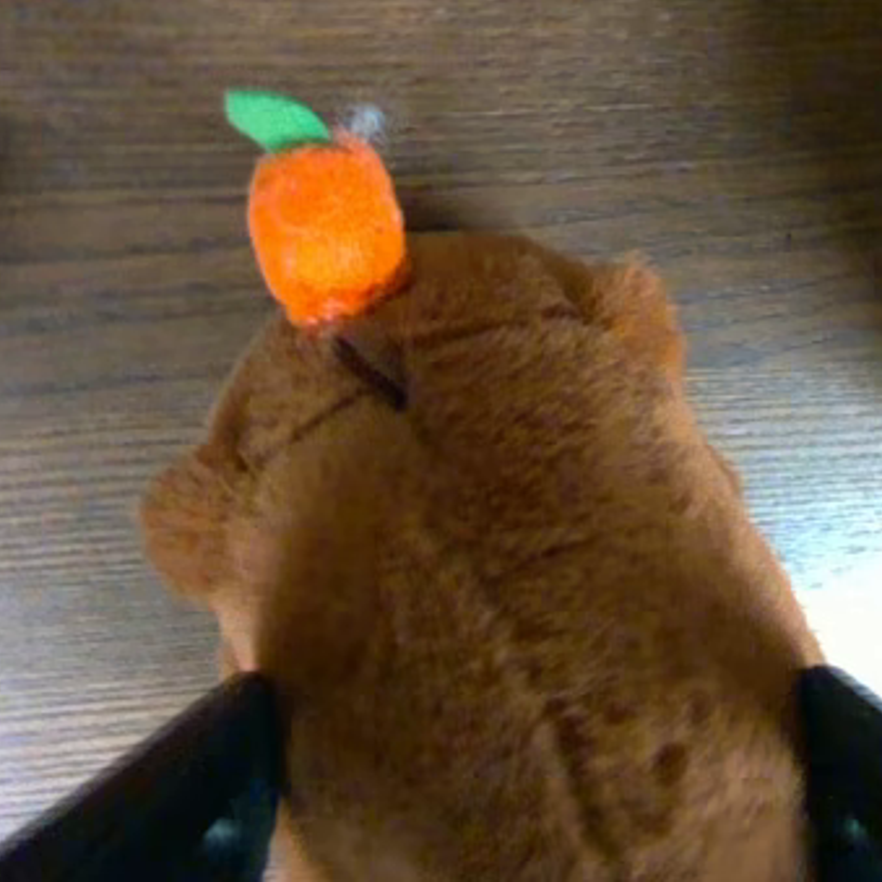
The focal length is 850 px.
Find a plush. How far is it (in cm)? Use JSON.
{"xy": [446, 519], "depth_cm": 8.4}
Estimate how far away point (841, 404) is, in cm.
17.2
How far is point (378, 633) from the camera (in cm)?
8.1
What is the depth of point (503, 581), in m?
0.082
